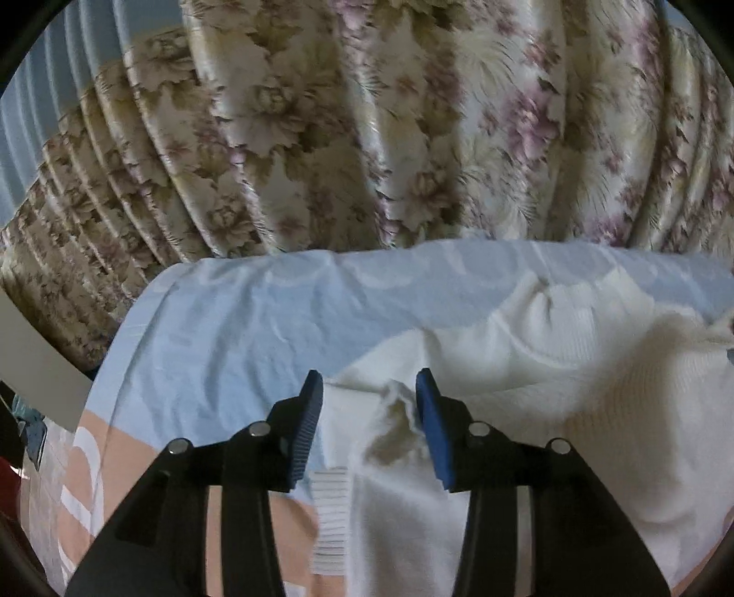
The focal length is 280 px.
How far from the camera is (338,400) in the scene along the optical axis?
17.2cm

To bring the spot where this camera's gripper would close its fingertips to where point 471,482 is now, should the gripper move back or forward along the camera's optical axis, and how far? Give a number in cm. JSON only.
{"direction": "back", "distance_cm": 7.6}

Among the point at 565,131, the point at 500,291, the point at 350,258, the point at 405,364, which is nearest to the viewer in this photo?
the point at 405,364

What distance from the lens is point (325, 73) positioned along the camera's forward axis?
13.72 inches

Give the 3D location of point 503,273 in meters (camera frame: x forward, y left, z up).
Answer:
(0.243, -0.127, 0.027)

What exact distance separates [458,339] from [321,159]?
407mm

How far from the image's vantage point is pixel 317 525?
0.434ft

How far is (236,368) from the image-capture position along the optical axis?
0.717ft

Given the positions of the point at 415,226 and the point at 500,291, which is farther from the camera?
the point at 415,226

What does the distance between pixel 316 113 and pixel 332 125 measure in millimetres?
37

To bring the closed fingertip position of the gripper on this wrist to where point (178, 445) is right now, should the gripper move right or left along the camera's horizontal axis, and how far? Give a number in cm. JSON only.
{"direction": "left", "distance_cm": 5.6}

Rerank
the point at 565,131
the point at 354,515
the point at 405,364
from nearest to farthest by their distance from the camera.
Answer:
1. the point at 354,515
2. the point at 405,364
3. the point at 565,131

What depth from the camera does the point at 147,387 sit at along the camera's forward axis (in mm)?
211

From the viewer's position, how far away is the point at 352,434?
15.9 cm

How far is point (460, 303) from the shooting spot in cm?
22.9

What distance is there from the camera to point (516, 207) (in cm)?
37.9

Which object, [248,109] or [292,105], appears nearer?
[248,109]

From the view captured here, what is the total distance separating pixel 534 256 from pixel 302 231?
1.227ft

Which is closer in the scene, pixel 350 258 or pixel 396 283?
pixel 396 283

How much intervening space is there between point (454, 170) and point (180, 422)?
541mm

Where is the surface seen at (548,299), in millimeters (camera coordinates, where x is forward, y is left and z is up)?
(207, -155, 2)

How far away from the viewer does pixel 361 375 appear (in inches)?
7.68

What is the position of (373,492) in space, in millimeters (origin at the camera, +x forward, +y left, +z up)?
(115, -3, -93)

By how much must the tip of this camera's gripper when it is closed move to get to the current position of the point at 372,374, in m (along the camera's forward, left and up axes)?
(0.061, -0.004, -0.016)

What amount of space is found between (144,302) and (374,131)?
1.328ft

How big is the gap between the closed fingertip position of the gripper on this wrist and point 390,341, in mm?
70

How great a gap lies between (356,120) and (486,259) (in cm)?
30.8
